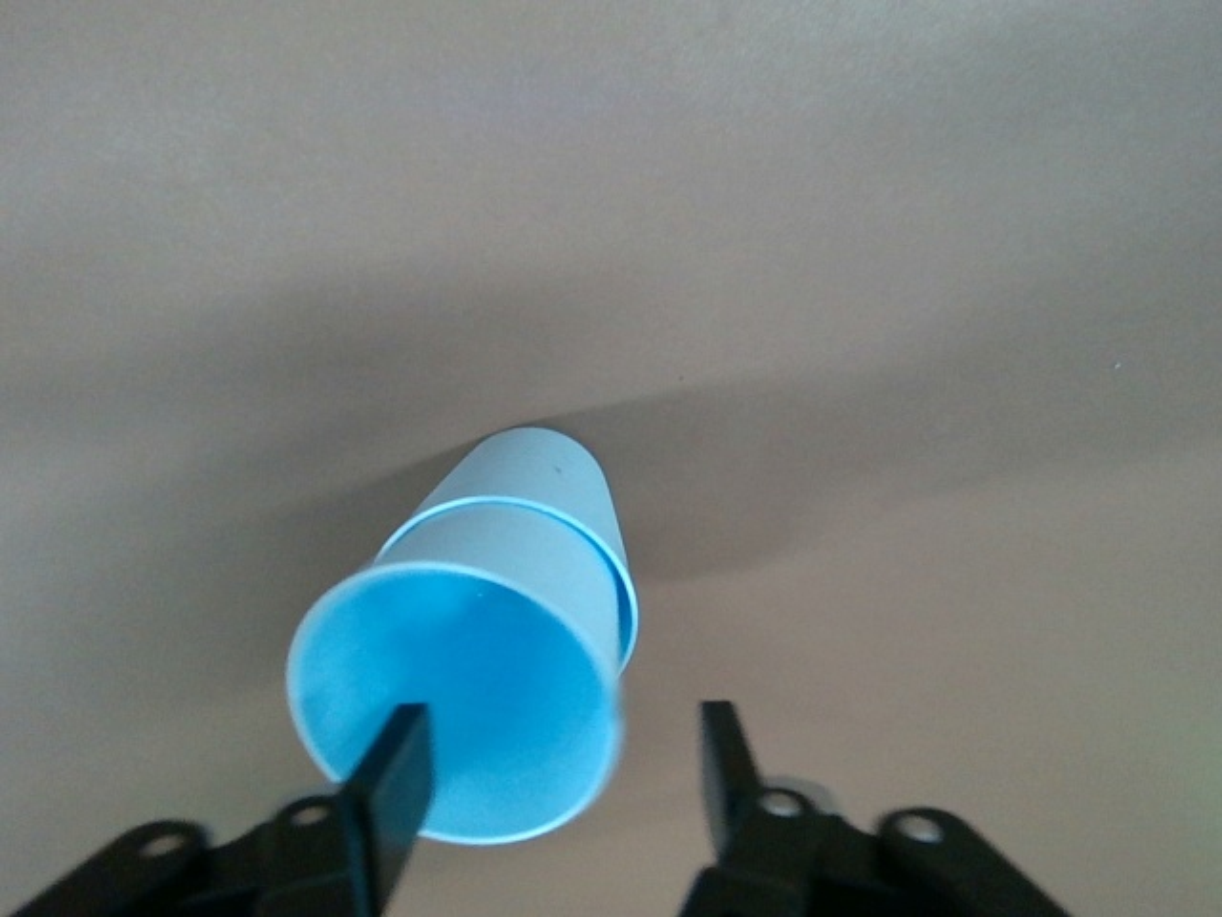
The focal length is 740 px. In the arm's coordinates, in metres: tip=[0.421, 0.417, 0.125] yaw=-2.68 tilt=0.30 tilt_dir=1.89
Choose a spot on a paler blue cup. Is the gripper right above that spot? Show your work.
Paler blue cup: pixel (493, 610)
Where the gripper would land: (567, 730)
Error right in the image ~ -0.022 m
Error up in the image ~ 0.008 m
Image right, in the arm's axes = (cos(yaw), sin(yaw)) = (cos(-2.68), sin(-2.68)) = (-0.895, -0.445)
Image up, in the arm's axes = (-sin(yaw), cos(yaw)) = (0.445, -0.895)
Move = error right * image right + error up * image up = -0.022 * (-0.895, -0.445) + 0.008 * (0.445, -0.895) = (0.023, 0.003) m
Goal = tip + move = (0.421, 0.417) + (0.023, 0.003) = (0.444, 0.420) m
Distance to move = sqrt(0.023**2 + 0.003**2) = 0.023 m
Lined up (within 0.02 m)? 0.023 >= 0.02, so no
